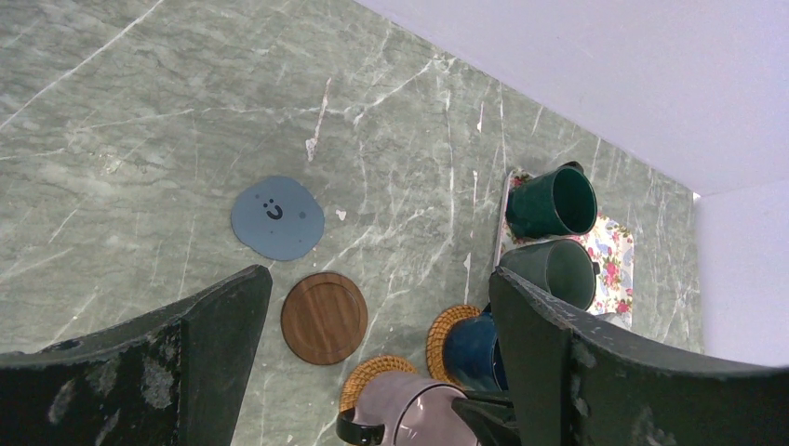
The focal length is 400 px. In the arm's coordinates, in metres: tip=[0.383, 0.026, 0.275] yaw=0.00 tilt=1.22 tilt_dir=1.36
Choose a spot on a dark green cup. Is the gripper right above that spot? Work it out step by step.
Dark green cup: at (552, 203)
Spot straight below the gripper: (243, 308)
Offset right in the picture ≈ 0.321 m
Offset up in the picture ≈ 0.132 m
Picture right, in the arm's axes = (cos(yaw), sin(yaw)) = (cos(0.00), sin(0.00)) = (1.000, 0.000)
Picture up, in the arm's axes = (-sin(yaw), cos(yaw)) = (0.000, 1.000)
Move = offset right · picture right + offset up · picture up = 0.321 · (1.000, 0.000) + 0.132 · (0.000, 1.000) = (0.321, 0.132) m
Target = tip + move = (0.383, 0.026) + (0.321, 0.132) = (0.704, 0.158) m
Length of the move = √(0.321² + 0.132²) = 0.347 m
Lined up (within 0.02 m)? 0.347 ≥ 0.02, so no
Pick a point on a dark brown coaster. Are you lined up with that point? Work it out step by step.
Dark brown coaster: at (324, 308)
Spot straight below the gripper: (243, 308)
Offset right in the picture ≈ 0.076 m
Offset up in the picture ≈ 0.003 m
Picture right, in the arm's axes = (cos(yaw), sin(yaw)) = (cos(0.00), sin(0.00)) = (1.000, 0.000)
Picture up, in the arm's axes = (-sin(yaw), cos(yaw)) = (0.000, 1.000)
Move = offset right · picture right + offset up · picture up = 0.076 · (1.000, 0.000) + 0.003 · (0.000, 1.000) = (0.076, 0.003) m
Target = tip + move = (0.383, 0.026) + (0.076, 0.003) = (0.459, 0.029) m
Length of the move = √(0.076² + 0.003²) = 0.076 m
Lined up (within 0.02 m)? 0.076 ≥ 0.02, so no
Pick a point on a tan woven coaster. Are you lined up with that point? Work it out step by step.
Tan woven coaster: at (381, 364)
Spot straight below the gripper: (243, 308)
Offset right in the picture ≈ 0.144 m
Offset up in the picture ≈ -0.051 m
Picture right, in the arm's axes = (cos(yaw), sin(yaw)) = (cos(0.00), sin(0.00)) = (1.000, 0.000)
Picture up, in the arm's axes = (-sin(yaw), cos(yaw)) = (0.000, 1.000)
Move = offset right · picture right + offset up · picture up = 0.144 · (1.000, 0.000) + (-0.051) · (0.000, 1.000) = (0.144, -0.051) m
Target = tip + move = (0.383, 0.026) + (0.144, -0.051) = (0.527, -0.025) m
Length of the move = √(0.144² + (-0.051)²) = 0.153 m
Lined up (within 0.02 m)? 0.153 ≥ 0.02, so no
